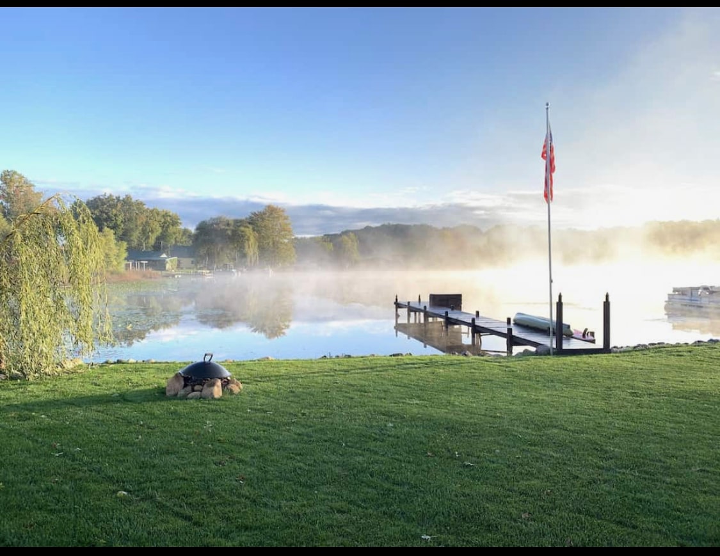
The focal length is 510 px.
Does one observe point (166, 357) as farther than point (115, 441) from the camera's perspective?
Yes

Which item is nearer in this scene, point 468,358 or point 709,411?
point 709,411

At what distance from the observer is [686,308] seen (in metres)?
34.5

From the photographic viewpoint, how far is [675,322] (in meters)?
26.4

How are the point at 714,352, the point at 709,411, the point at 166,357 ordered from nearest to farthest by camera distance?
the point at 709,411, the point at 714,352, the point at 166,357

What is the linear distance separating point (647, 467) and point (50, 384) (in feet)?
30.1

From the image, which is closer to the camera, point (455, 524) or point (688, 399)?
point (455, 524)

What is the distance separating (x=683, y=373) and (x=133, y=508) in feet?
32.2

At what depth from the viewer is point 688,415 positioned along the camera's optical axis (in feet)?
22.1

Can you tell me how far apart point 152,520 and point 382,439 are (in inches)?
105

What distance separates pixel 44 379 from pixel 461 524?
28.4 ft

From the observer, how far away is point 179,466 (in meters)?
5.00

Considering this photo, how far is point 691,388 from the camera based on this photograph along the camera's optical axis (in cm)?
840

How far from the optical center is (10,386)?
889cm

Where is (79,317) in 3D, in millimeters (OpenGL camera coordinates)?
(-5524, -769, -10086)

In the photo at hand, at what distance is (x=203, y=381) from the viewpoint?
807 cm

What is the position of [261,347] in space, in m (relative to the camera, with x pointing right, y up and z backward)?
(-3.48, -2.46, -18.08)

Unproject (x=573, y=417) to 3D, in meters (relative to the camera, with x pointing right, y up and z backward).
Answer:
(2.80, -1.83, -6.71)

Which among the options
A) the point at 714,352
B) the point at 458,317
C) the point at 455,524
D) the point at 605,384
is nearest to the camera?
the point at 455,524

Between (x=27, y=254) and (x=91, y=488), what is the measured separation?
21.9ft

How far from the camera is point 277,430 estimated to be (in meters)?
6.17

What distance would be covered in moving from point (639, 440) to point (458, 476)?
2.43 m
